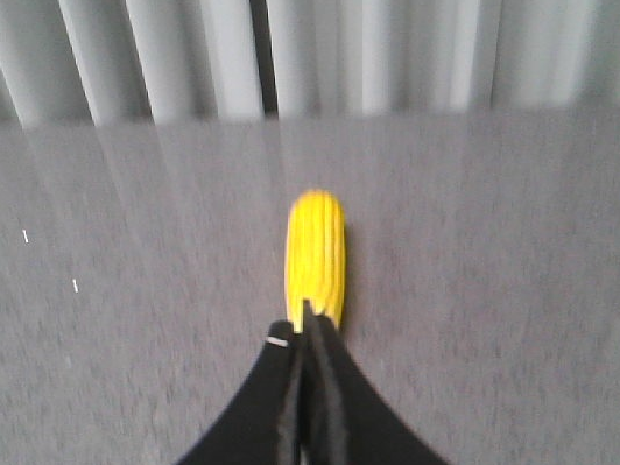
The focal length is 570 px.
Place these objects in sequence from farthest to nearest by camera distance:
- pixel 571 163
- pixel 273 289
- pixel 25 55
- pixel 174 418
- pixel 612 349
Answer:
pixel 25 55
pixel 571 163
pixel 273 289
pixel 612 349
pixel 174 418

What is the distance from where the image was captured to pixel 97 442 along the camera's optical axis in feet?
1.253

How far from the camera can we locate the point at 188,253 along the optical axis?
0.535m

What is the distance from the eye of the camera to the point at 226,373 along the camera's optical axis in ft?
1.382

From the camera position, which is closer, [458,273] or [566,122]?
[458,273]

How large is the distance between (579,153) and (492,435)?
0.385 m

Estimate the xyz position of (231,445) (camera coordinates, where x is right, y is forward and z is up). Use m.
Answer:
(-0.010, 0.073, -0.026)

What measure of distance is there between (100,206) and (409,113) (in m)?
0.400

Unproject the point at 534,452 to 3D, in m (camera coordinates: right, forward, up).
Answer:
(0.135, 0.361, -0.133)

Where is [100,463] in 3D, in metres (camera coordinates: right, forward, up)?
(-0.133, 0.370, -0.146)

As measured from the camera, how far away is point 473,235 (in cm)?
53.2

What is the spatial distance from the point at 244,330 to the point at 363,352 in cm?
9.5

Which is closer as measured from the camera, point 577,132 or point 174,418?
point 174,418

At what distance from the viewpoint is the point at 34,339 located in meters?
0.458

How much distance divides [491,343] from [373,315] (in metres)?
0.088

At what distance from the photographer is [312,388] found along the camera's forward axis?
0.292ft

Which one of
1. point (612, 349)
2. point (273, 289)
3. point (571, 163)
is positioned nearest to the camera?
point (612, 349)

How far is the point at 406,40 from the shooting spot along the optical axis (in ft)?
2.307

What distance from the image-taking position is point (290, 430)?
0.077m

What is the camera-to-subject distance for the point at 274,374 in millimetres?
91

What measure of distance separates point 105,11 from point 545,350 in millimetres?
632

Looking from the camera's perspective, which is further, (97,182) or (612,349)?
(97,182)

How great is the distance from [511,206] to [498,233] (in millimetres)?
49
